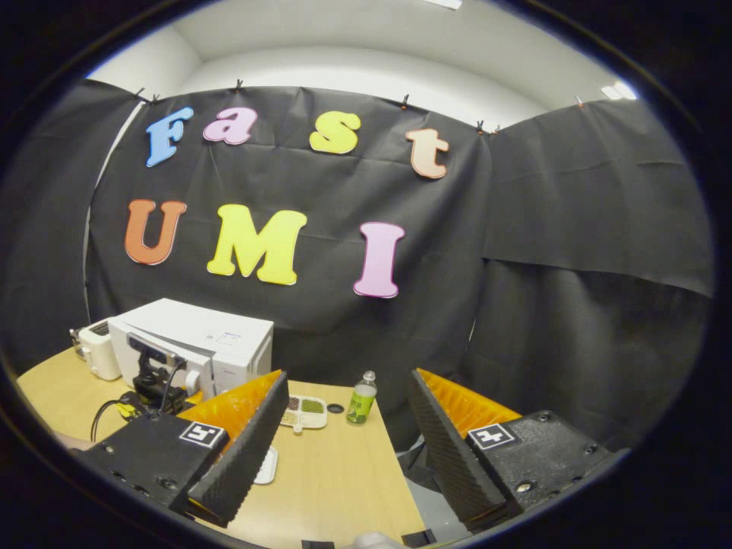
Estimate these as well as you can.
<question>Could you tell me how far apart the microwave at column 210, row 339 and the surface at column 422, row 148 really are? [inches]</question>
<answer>Approximately 42.2 inches</answer>
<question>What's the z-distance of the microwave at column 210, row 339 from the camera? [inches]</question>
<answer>Approximately 18.8 inches</answer>
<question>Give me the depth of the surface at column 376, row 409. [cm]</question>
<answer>Approximately 66.3 centimeters</answer>
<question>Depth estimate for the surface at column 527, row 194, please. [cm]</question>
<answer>Approximately 73.9 centimeters</answer>
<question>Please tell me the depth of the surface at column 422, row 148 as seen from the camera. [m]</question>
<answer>Approximately 0.876 meters</answer>
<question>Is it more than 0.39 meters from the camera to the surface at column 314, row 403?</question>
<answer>Yes</answer>
